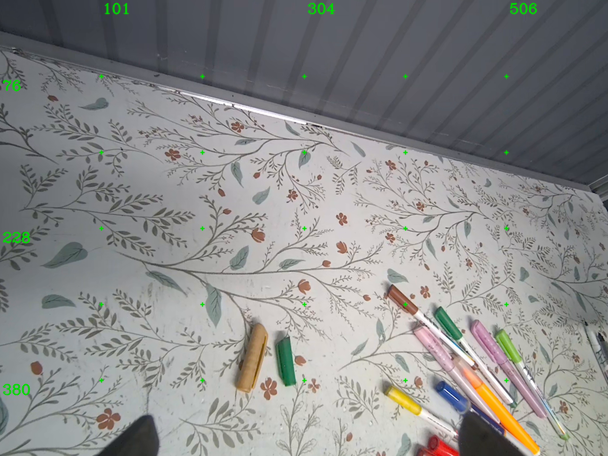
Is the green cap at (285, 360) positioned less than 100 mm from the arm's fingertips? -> nope
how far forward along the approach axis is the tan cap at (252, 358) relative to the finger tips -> around 150 mm
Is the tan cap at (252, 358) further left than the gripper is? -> yep
